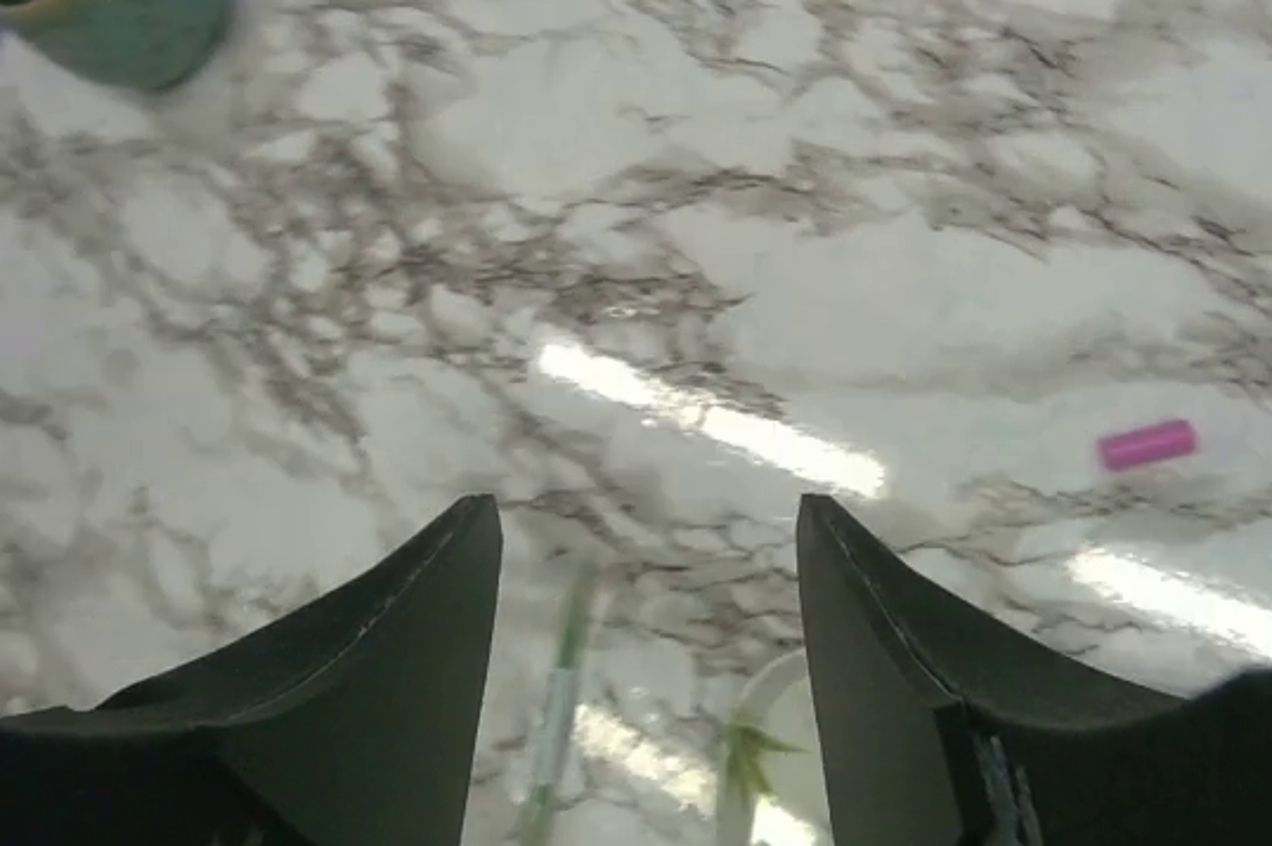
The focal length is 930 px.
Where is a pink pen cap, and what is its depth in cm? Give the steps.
Location: (1164, 440)
Edge pixels: (1100, 455), (1194, 434)
Size in the image = √((1194 - 1100)² + (455 - 434)²) = 96 px
Real size ≈ 3.3 cm
Depth = focal length × real size / size in the image = 930 × 3.3 / 96 = 32.0 cm
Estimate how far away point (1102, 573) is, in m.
0.34
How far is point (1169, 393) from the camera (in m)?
0.34
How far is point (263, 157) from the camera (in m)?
0.49
